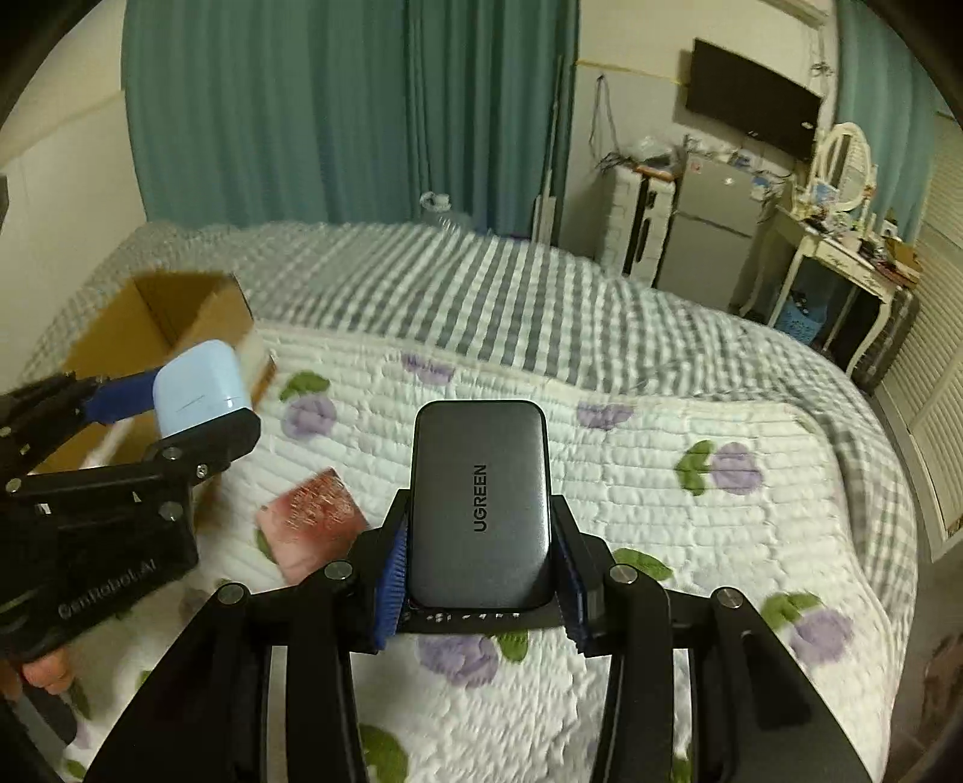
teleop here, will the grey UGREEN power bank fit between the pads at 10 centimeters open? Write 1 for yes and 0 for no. 1
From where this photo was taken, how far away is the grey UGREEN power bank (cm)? 10.3 centimeters
